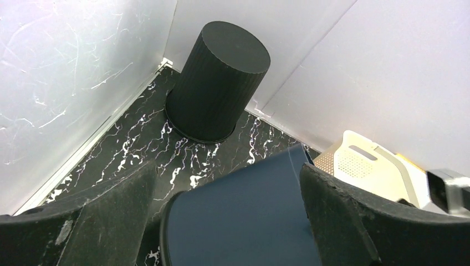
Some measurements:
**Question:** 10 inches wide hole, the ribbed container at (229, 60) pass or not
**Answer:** yes

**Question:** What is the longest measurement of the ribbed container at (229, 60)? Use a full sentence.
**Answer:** Physically, the ribbed container at (229, 60) is about 13.0 inches in length.

